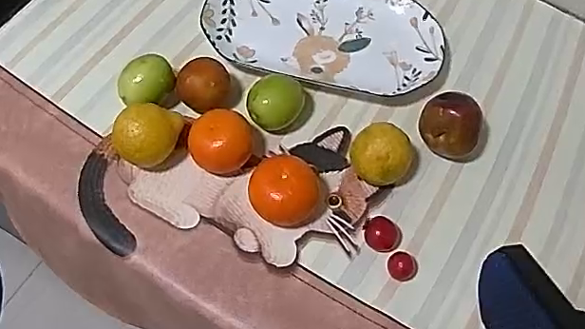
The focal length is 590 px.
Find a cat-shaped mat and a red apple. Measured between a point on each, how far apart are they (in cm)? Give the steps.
Cat-shaped mat: at (225, 194), depth ≈ 55.9 cm
Red apple: at (453, 125), depth ≈ 53.6 cm
Gap across the image ≈ 23.0 cm
Depth gap = 55.9 − 53.6 = 2.3 cm
Straight-line distance = √(gap across the image² + depth gap²) = √(23.0² + 2.3²) = 23.1 cm
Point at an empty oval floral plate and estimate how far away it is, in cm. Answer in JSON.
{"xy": [325, 29], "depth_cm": 67.5}
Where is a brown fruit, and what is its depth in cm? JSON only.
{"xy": [203, 85], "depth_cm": 58.4}
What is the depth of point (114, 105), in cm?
62.7
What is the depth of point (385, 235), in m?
0.506
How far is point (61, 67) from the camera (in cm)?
66.0
